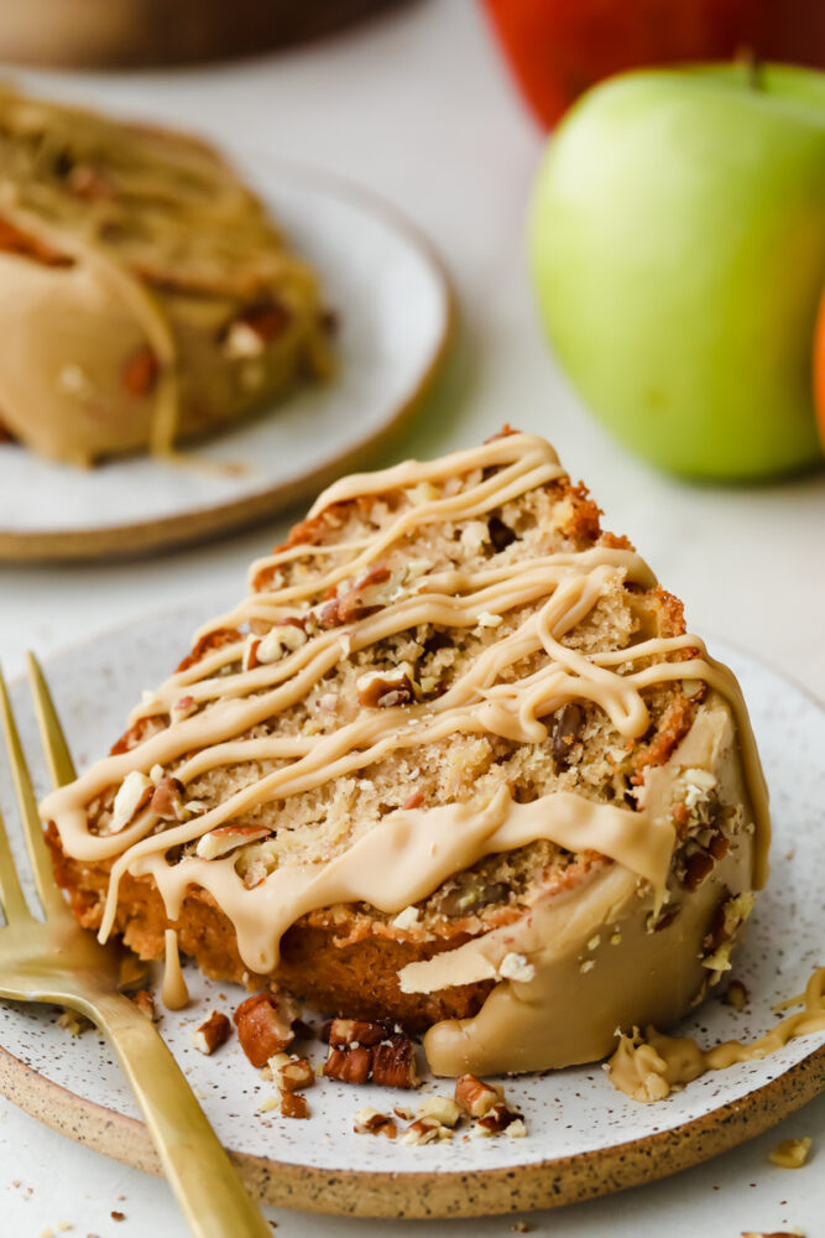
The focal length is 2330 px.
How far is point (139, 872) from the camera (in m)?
0.34
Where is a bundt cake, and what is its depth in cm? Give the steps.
Position in the image: (438, 776)
Edges: (42, 806), (760, 771)
Span in pixels = √((760 − 42)² + (806 − 771)²) = 719 px
Real span ≈ 10.6 cm
Distance from the camera = focal length × real span ÷ span in pixels = 2330 × 10.6 ÷ 719 = 34.4 cm
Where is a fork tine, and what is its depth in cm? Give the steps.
Position in the image: (50, 727)
Edges: (30, 650), (64, 785)
Span in pixels = √((64 − 30)² + (785 − 650)²) = 139 px
Real span ≈ 2.3 cm
Distance from the camera = focal length × real span ÷ span in pixels = 2330 × 2.3 ÷ 139 = 38.6 cm
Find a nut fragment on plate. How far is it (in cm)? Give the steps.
Position in the image: (370, 1054)
Edges: (329, 1043), (414, 1066)
Span in pixels = √((414 − 329)² + (1066 − 1043)²) = 88 px
Real span ≈ 1.3 cm
Distance from the camera = focal length × real span ÷ span in pixels = 2330 × 1.3 ÷ 88 = 34.4 cm
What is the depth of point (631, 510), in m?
0.50
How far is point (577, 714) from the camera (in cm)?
34.1
